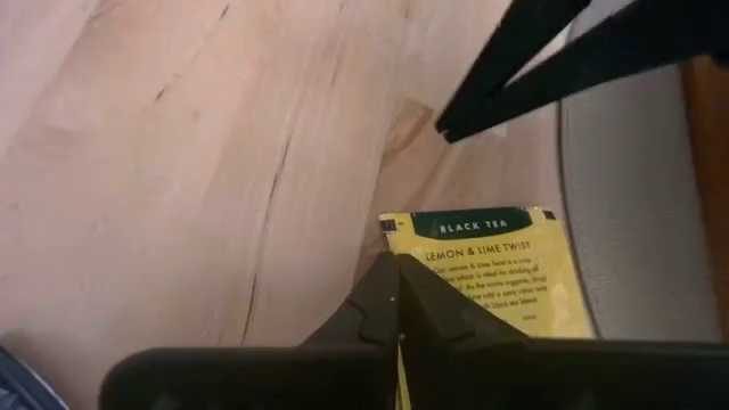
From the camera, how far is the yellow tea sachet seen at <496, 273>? 10.8 cm.
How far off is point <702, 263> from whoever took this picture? 13.6 cm.
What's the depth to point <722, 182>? 14.5 cm.
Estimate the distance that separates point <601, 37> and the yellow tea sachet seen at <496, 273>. 6.5 cm.
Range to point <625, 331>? 11.8 cm.
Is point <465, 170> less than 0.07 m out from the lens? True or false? False.
